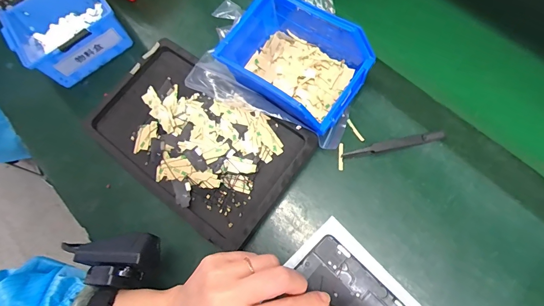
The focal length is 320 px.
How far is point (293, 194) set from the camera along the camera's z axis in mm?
359

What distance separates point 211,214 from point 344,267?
14.9cm

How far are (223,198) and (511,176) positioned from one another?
30.5 centimetres

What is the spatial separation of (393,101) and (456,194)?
122 mm

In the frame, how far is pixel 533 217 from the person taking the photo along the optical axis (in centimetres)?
32.5

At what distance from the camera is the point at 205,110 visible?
38.9cm

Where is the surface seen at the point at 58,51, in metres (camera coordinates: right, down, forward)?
(-0.276, -0.132, 0.419)

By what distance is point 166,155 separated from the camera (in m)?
0.38

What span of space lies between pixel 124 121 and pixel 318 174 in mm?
251

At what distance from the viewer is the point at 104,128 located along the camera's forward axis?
418 mm

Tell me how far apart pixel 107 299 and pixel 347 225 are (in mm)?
233

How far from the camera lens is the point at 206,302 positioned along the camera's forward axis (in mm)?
220

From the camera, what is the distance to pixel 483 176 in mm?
341

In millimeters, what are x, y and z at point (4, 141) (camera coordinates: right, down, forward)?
(-684, -30, 829)

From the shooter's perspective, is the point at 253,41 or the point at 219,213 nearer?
the point at 219,213

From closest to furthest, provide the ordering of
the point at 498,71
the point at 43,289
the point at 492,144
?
the point at 43,289 < the point at 492,144 < the point at 498,71

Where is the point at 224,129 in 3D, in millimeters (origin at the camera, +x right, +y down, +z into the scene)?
(-55, -28, 376)

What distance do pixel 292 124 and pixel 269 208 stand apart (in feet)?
0.31

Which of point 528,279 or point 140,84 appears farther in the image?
point 140,84

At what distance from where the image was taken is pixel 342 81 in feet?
1.24

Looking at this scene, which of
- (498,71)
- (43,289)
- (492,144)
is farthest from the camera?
(498,71)

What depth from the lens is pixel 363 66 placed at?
14.01 inches

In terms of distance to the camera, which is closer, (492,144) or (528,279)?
(528,279)
